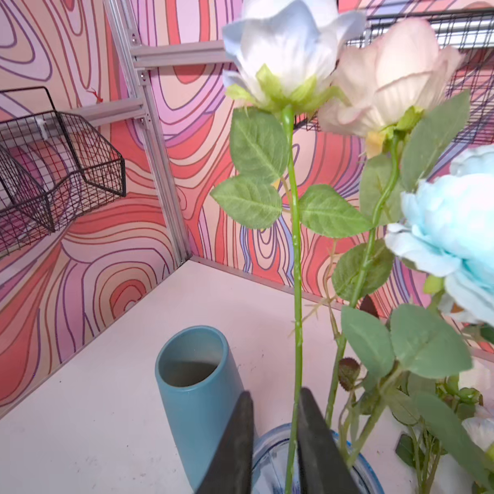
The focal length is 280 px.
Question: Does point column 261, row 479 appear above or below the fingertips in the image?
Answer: below

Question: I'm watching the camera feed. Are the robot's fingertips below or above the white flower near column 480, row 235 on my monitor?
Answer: below

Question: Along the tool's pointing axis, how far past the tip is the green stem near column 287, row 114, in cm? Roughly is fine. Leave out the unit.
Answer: 11

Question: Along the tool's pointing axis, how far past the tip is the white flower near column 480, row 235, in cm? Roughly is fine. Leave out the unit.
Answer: 3

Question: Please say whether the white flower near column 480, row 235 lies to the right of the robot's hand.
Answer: yes

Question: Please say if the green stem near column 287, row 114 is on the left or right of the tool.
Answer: right

